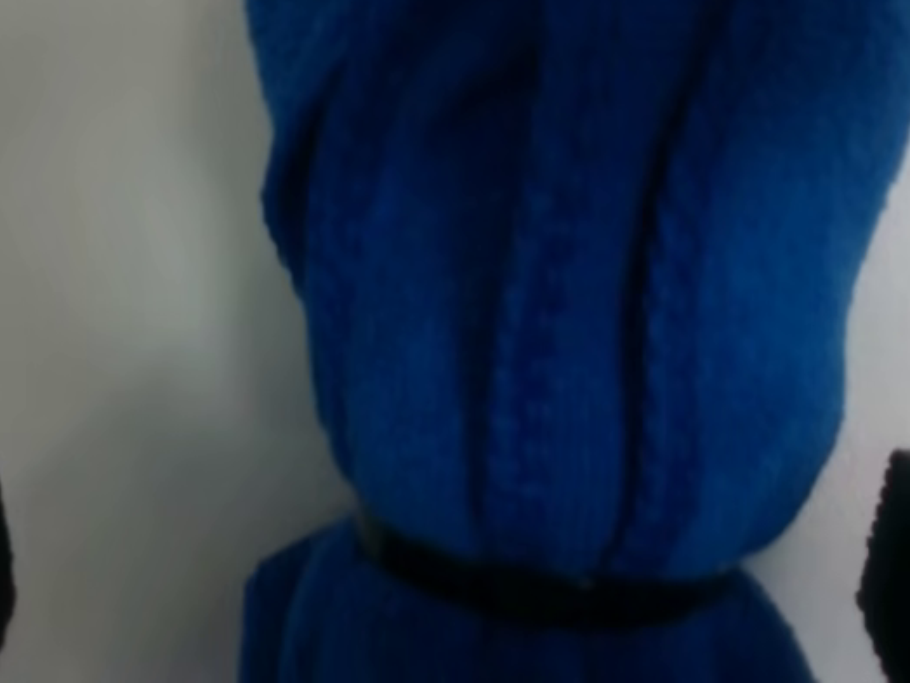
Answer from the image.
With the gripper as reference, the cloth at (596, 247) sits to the right.
